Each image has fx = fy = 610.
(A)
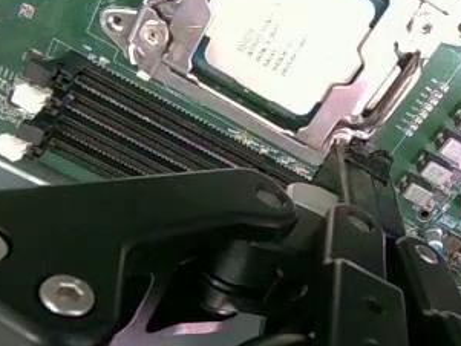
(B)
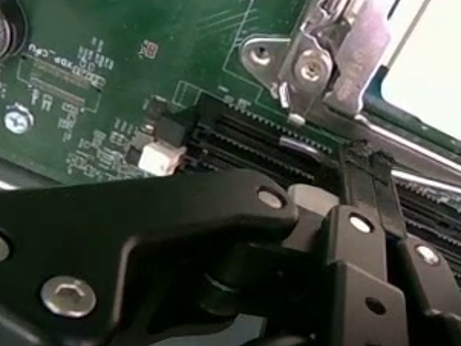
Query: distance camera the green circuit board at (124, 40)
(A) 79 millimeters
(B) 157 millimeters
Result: B
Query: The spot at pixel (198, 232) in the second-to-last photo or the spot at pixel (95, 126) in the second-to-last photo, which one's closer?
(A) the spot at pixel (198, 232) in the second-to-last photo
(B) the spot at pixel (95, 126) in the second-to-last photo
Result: A
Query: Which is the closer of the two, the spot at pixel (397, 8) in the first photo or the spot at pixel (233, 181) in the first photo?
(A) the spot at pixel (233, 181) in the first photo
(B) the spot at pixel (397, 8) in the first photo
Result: A
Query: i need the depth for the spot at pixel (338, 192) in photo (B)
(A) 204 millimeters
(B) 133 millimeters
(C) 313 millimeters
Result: B
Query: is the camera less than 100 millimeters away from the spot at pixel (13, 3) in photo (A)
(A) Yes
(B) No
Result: B
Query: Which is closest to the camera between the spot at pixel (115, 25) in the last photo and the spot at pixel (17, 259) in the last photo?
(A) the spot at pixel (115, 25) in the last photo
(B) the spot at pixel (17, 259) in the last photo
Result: B
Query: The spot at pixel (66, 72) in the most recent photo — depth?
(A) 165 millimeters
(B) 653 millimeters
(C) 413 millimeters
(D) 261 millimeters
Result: A
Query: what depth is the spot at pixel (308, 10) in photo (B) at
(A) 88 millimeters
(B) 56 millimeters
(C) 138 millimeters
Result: C
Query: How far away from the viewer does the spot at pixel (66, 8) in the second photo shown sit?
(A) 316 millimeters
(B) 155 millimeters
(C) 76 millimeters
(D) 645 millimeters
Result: B
